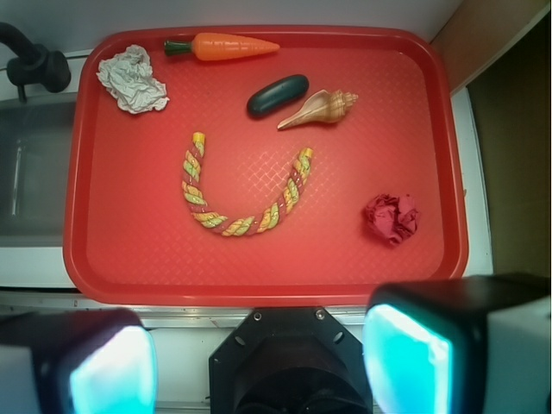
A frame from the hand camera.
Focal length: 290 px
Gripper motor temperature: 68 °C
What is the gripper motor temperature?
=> 68 °C
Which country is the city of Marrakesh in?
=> Morocco
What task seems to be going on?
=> picking objects from a tray
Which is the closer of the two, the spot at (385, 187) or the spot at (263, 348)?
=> spot at (263, 348)
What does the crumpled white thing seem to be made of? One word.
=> paper
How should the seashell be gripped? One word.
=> gently
